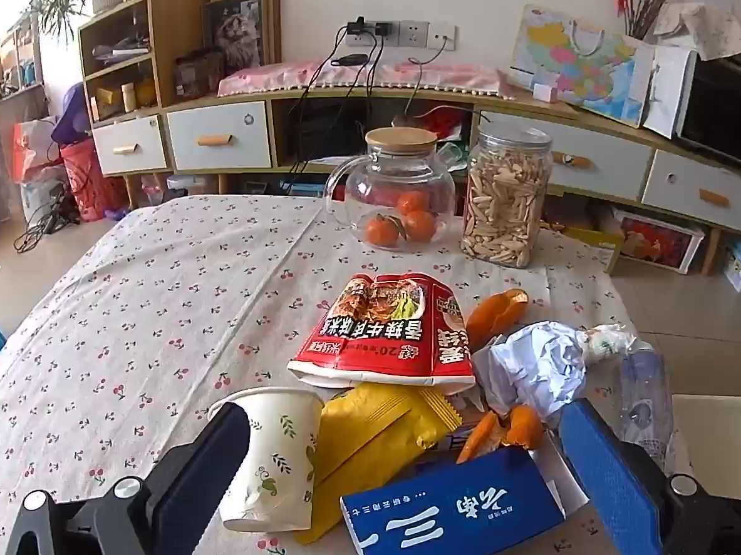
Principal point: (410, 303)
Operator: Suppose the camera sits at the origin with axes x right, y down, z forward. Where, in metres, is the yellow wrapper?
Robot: (-0.018, 0.084, 0.226)
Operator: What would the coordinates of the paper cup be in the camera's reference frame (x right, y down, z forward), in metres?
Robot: (-0.070, 0.088, 0.189)
